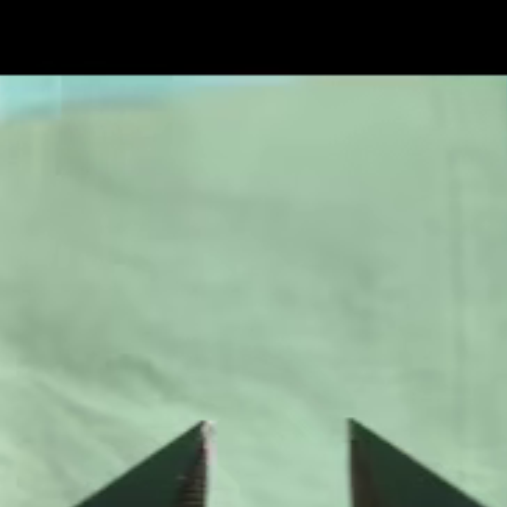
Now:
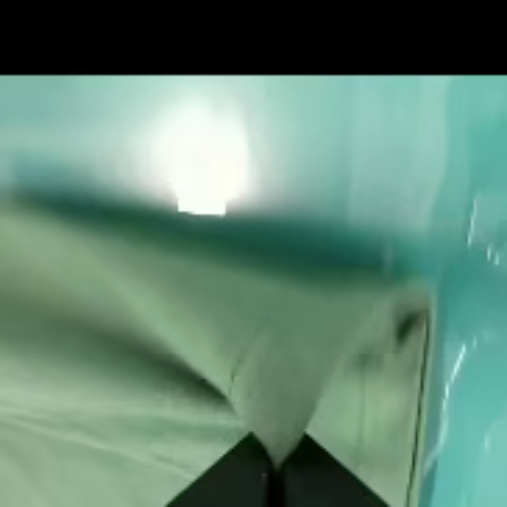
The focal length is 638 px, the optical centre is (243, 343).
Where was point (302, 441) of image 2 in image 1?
on the gripper
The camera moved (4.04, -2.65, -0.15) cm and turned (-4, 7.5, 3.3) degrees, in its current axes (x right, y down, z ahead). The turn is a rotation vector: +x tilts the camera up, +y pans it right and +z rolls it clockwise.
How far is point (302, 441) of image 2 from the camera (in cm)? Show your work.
Same point in image 1: it moves with the camera, so can't triangulate
Depth: about 15.1 cm
